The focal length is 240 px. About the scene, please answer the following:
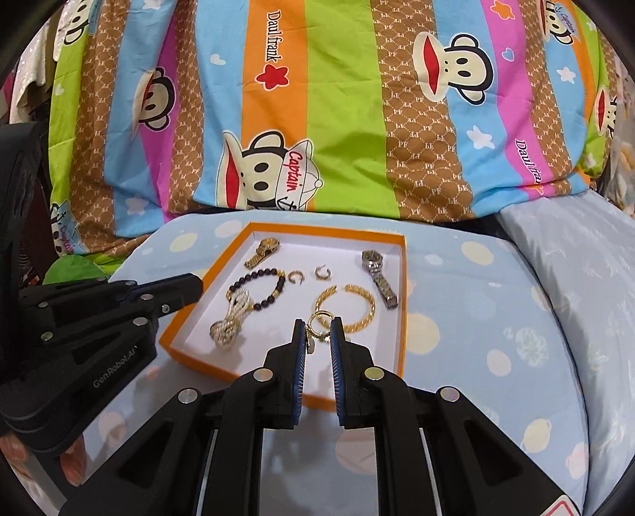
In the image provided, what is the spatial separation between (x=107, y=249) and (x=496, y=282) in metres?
0.78

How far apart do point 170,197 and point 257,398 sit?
1.910ft

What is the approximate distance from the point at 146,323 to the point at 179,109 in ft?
2.09

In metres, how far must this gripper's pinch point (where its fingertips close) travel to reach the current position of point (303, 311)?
0.12

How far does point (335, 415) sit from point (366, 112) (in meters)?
0.46

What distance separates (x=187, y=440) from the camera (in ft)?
0.15

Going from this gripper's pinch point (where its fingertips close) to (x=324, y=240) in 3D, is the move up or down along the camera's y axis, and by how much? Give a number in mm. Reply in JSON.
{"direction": "up", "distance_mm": 71}

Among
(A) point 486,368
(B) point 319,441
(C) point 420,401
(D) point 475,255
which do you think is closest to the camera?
(C) point 420,401

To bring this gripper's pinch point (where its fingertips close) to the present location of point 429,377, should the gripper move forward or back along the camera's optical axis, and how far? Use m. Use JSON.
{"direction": "forward", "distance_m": 0.047}

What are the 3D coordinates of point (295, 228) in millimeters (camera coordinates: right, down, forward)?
(-30, -50, 313)

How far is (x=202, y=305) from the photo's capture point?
24.2cm

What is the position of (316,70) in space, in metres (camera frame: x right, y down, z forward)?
(-0.004, -0.394, 0.378)

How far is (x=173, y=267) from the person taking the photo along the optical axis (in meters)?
0.31

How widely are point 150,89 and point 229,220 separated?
480 millimetres

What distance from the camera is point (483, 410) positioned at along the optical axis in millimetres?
143

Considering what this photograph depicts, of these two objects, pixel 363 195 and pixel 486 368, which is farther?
pixel 363 195

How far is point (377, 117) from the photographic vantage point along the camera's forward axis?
0.38m

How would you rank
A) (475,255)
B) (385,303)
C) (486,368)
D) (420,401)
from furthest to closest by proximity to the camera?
(475,255)
(385,303)
(486,368)
(420,401)

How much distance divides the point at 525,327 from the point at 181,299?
12.46 inches

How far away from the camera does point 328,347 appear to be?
0.21 meters

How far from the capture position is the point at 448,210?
1.208 feet

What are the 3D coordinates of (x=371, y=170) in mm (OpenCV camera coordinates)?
(95, -177, 418)

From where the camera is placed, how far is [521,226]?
0.28m

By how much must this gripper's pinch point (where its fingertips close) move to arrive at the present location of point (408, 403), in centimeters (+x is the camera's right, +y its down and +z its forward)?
(2.5, 0.4, -6.7)

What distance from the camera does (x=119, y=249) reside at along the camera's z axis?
0.46 metres

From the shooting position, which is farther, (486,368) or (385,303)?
(385,303)

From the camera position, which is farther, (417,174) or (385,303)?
(417,174)
